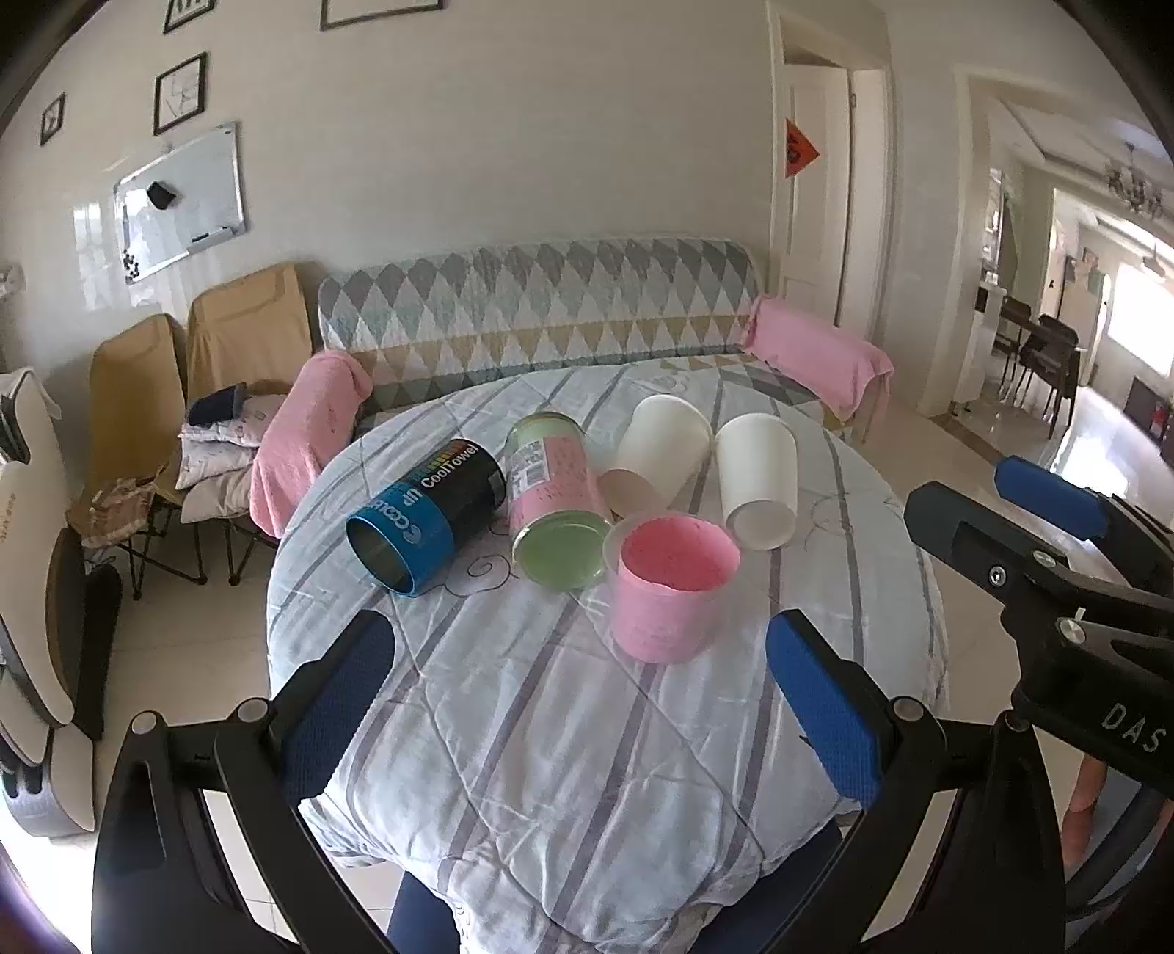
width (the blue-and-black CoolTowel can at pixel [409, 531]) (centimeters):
6
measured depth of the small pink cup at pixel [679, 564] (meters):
0.24
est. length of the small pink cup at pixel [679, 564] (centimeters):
8
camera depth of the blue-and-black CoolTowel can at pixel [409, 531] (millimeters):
261
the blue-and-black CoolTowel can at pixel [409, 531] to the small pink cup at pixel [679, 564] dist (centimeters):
16
